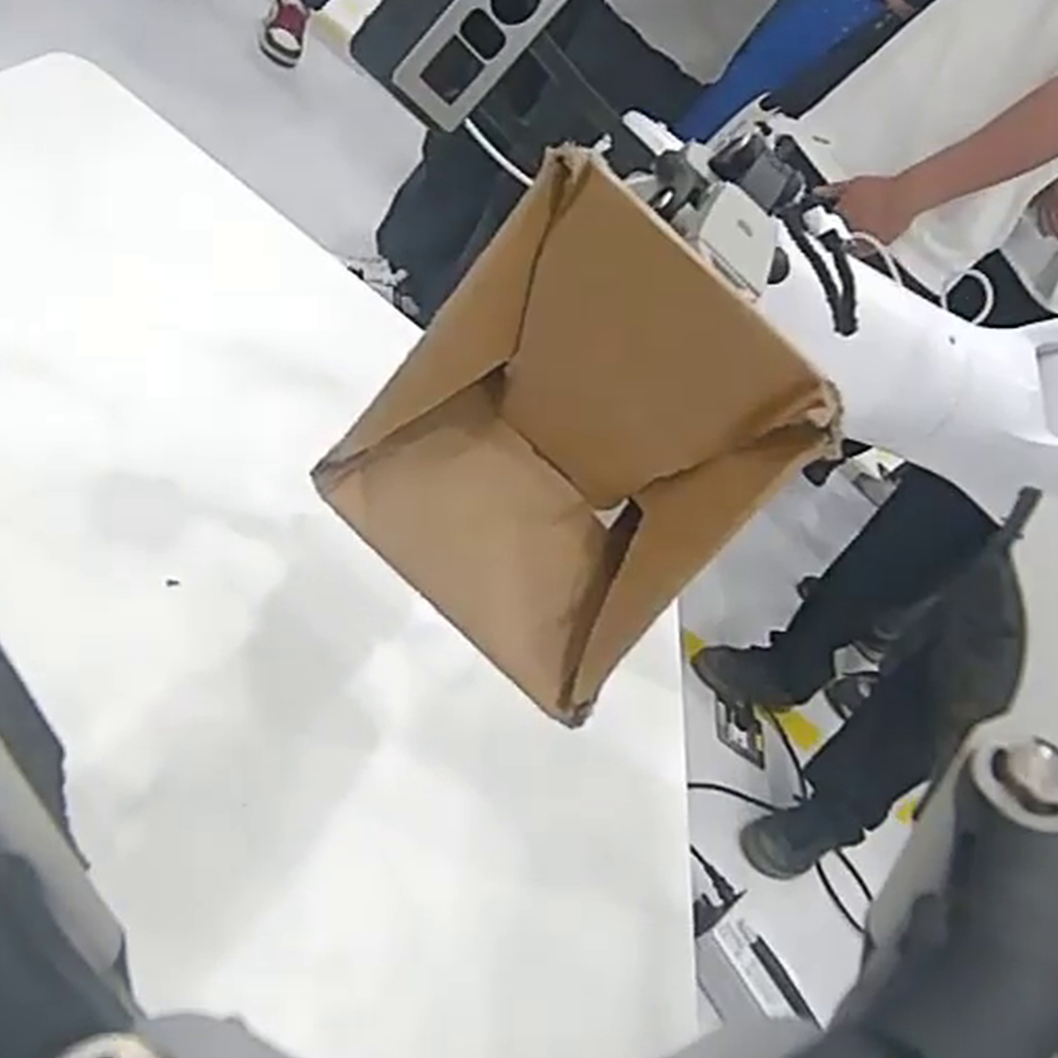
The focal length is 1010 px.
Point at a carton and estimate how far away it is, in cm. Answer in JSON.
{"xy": [563, 435], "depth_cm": 21.8}
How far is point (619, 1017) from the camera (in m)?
0.46
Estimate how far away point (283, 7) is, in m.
2.46
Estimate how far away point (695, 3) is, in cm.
139.4
